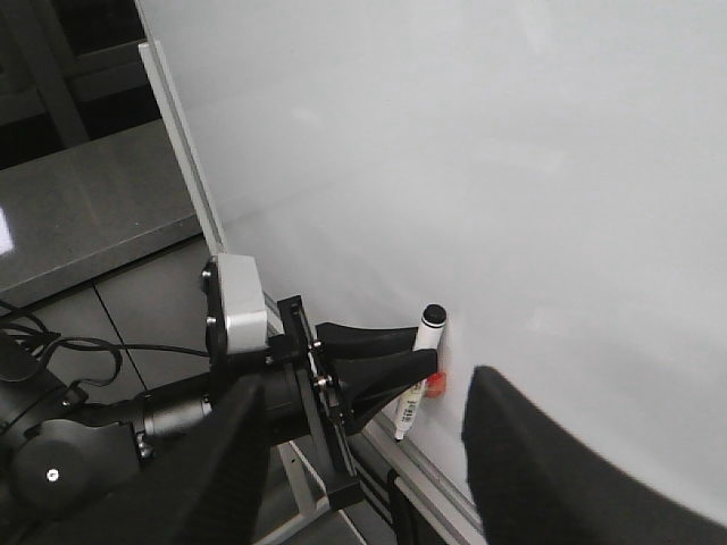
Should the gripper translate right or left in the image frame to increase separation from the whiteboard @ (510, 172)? left
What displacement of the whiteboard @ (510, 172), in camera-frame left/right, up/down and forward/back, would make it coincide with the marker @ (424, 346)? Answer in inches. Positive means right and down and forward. (-1, +4, +4)
